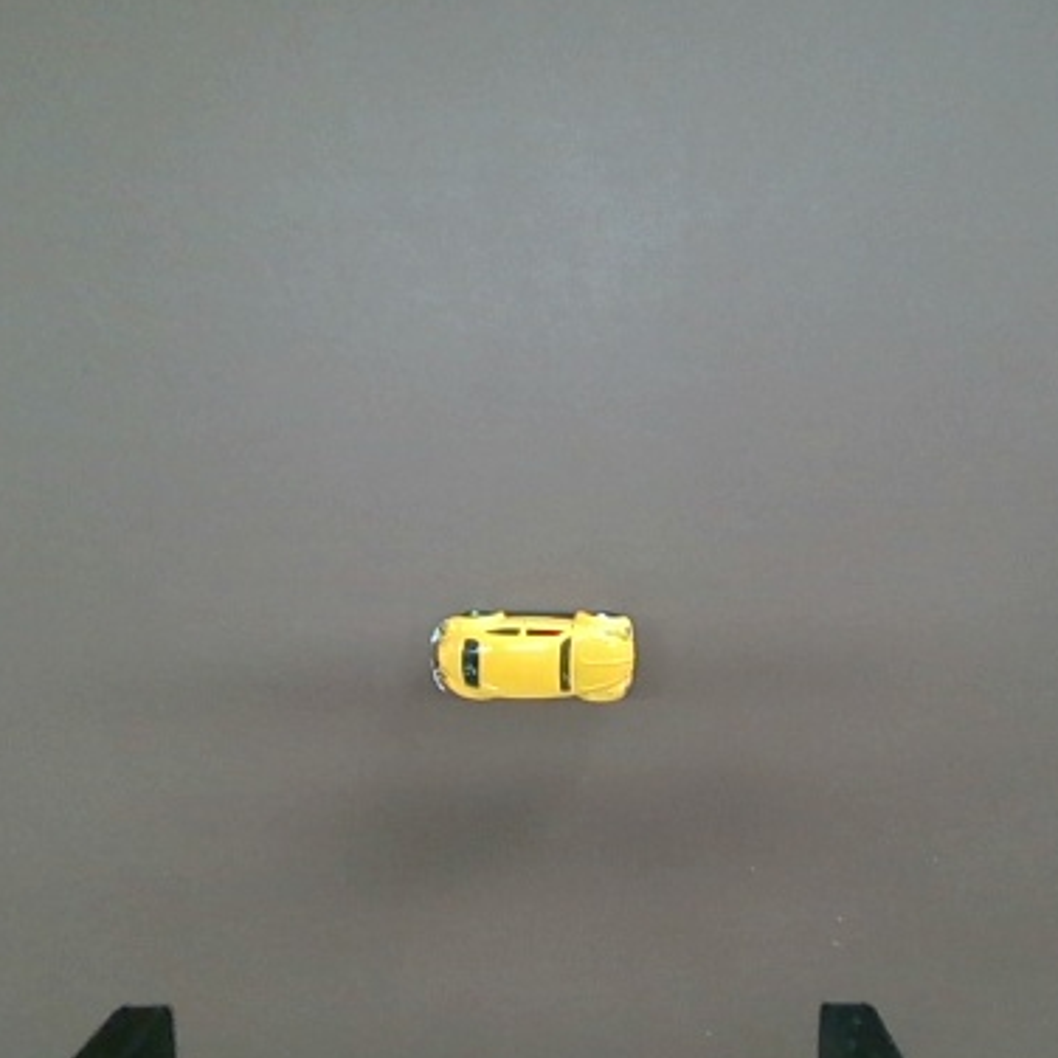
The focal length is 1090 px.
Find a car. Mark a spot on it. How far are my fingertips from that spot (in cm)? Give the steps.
Where the fingertips would meet: at (500, 1021), depth ≈ 16.4 cm
Car: at (536, 657), depth ≈ 57.2 cm
Ahead = object depth − fingertip depth = 57.2 − 16.4 = 40.8 cm
Right of the fingertips ≈ -0.7 cm
Down from the fingertips ≈ -3.7 cm
Straight-line distance = √(ahead² + right² + down²) = √(40.8² + (-0.7)² + (-3.7)²) = 41.0 cm
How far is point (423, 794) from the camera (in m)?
0.620
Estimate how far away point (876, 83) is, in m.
0.550
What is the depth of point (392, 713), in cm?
61.1
